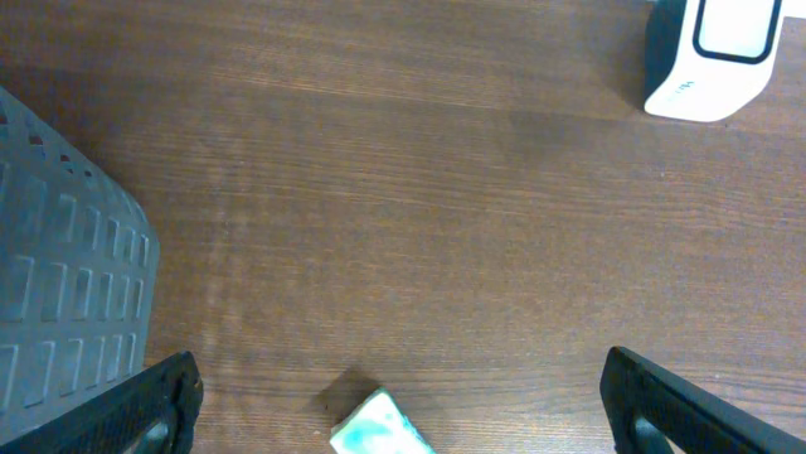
Do you know how far the fingertips are from the grey basket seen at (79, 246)? (Unit: cm) Answer in JSON.
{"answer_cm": 21.0}
